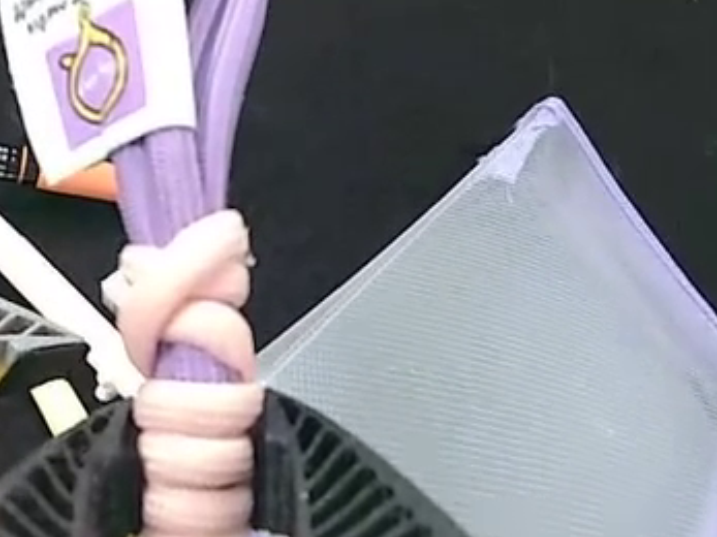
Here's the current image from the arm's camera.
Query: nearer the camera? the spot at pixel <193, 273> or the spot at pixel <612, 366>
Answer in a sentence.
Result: The spot at pixel <193, 273> is in front.
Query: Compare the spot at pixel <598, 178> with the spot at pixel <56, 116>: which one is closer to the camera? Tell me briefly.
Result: Going with the spot at pixel <56, 116>.
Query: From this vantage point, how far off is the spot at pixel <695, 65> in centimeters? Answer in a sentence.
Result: That's 39.9 centimeters.
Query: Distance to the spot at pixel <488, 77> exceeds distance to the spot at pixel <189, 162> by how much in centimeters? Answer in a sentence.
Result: I'd say 25.9 centimeters.
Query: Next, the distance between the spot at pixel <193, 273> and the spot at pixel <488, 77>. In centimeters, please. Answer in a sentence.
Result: That's roughly 28.2 centimeters.
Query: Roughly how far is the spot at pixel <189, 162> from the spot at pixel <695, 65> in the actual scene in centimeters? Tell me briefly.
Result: Roughly 33.6 centimeters.
